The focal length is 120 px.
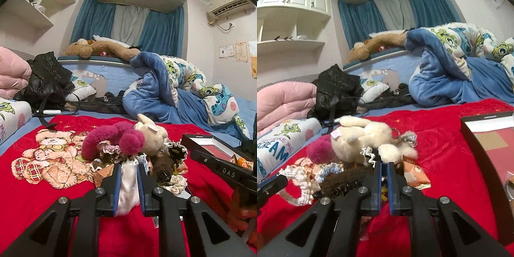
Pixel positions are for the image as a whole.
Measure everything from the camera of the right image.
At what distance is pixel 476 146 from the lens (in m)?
0.18

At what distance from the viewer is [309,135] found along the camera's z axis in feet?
1.90

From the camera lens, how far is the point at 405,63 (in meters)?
1.05

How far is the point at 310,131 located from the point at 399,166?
61.8 centimetres

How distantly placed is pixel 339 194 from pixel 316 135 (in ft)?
1.92

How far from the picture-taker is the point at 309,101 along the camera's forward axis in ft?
3.00

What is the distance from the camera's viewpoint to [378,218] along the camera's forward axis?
5.22 inches

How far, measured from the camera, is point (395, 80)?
1.16m

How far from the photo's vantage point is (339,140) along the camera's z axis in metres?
0.17

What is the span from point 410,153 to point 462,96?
565mm

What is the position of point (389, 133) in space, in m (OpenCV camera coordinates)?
(0.008, 0.009, 0.211)

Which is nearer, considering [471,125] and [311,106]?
[471,125]

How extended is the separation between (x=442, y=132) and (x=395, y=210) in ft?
1.02

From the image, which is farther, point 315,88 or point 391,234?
point 315,88

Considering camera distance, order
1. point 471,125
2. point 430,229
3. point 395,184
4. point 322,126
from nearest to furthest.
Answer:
1. point 430,229
2. point 395,184
3. point 471,125
4. point 322,126

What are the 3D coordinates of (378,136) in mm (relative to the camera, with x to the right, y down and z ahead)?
(-11, 13, 196)

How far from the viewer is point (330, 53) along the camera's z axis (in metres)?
1.25

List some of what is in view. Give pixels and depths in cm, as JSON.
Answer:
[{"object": "red blanket", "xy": [442, 138], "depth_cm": 29.8}, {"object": "box", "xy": [479, 156], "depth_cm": 16.1}]
